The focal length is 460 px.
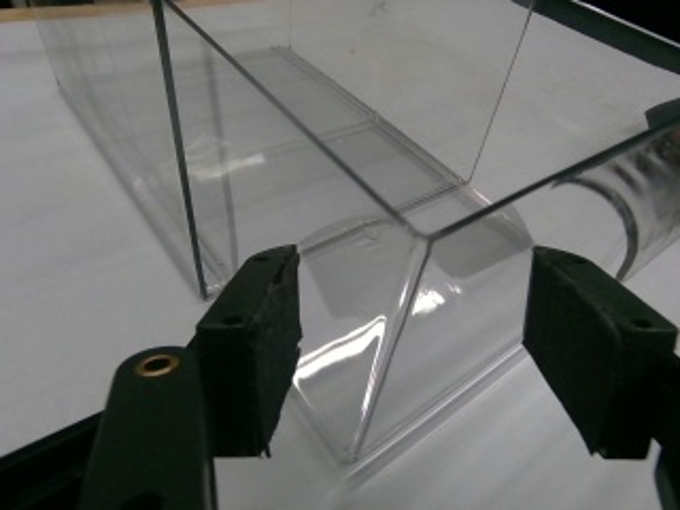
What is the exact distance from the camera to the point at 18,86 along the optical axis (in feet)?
0.910

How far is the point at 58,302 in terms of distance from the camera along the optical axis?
0.178 m

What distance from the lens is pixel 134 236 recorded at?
0.205m

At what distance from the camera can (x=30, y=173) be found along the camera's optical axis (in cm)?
22.6

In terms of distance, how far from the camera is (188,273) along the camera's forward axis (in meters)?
0.194

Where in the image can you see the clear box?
[377, 277]

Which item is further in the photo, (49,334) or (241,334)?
(49,334)

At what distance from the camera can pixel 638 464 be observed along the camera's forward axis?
153 mm

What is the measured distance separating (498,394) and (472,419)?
1.6cm

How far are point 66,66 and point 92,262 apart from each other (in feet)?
0.366

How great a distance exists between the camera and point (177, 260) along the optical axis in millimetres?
198

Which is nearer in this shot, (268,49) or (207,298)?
(207,298)

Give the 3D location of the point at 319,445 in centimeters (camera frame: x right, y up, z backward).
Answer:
(-0.6, -5.9, -14.4)

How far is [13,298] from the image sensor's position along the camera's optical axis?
0.583 ft

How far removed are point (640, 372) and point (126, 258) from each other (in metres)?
0.187

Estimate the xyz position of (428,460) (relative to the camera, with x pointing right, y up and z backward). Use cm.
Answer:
(2.9, -6.7, -14.9)

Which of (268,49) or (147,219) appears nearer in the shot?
(147,219)

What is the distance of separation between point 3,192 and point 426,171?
0.676 ft
